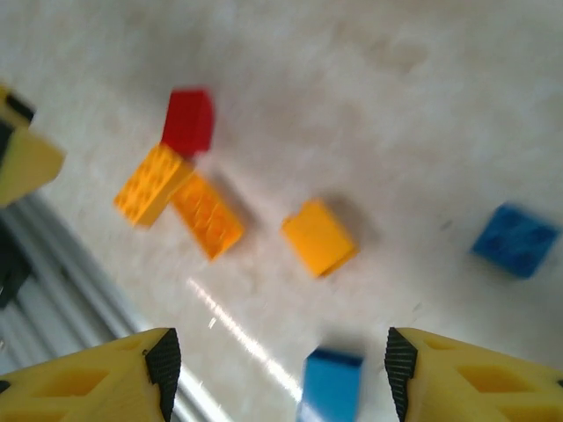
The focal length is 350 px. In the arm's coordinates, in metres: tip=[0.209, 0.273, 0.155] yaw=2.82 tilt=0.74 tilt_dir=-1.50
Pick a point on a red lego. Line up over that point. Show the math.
Red lego: pixel (190, 116)
Where the gripper would land: (353, 314)
Error right in the picture ≈ -0.114 m
Error up in the picture ≈ 0.146 m
Picture right, in the arm's axes = (cos(yaw), sin(yaw)) = (cos(2.82), sin(2.82)) = (-0.949, 0.316)
Picture up, in the arm's axes = (-sin(yaw), cos(yaw)) = (-0.316, -0.949)
Move = error right × picture right + error up × picture up = -0.114 × (-0.949, 0.316) + 0.146 × (-0.316, -0.949) = (0.062, -0.175) m
Target = tip + move = (0.209, 0.273) + (0.062, -0.175) = (0.271, 0.098) m
Distance to move = √(0.062² + (-0.175)²) = 0.186 m
Lined up already (within 0.02 m)? 0.186 ≥ 0.02, so no
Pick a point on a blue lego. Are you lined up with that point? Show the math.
Blue lego: pixel (516, 239)
Where the gripper would land: (353, 314)
Error right in the picture ≈ 0.093 m
Error up in the picture ≈ 0.041 m
Picture right, in the arm's axes = (cos(yaw), sin(yaw)) = (cos(2.82), sin(2.82)) = (-0.949, 0.316)
Picture up, in the arm's axes = (-sin(yaw), cos(yaw)) = (-0.316, -0.949)
Move = error right × picture right + error up × picture up = 0.093 × (-0.949, 0.316) + 0.041 × (-0.316, -0.949) = (-0.101, -0.010) m
Target = tip + move = (0.209, 0.273) + (-0.101, -0.010) = (0.108, 0.263) m
Distance to move = √((-0.101)² + (-0.010)²) = 0.101 m
Lined up (within 0.02 m)? 0.101 ≥ 0.02, so no
